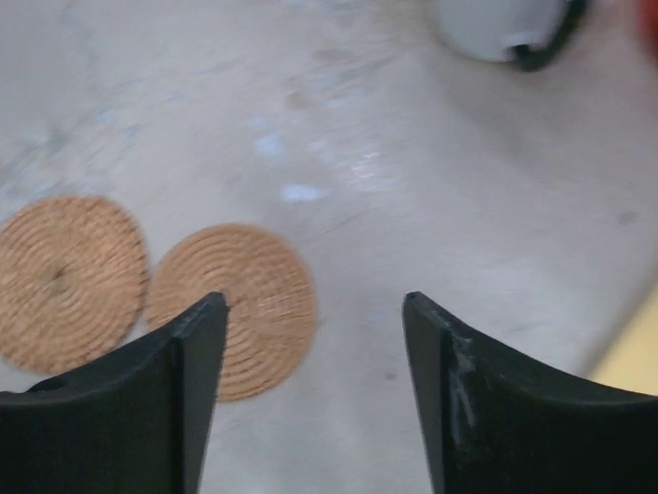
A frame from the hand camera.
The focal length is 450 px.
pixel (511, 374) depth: 2.9 inches
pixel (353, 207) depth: 10.5 inches
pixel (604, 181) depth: 10.4 inches
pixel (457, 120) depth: 10.9 inches
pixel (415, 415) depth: 9.3 inches
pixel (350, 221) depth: 10.4 inches
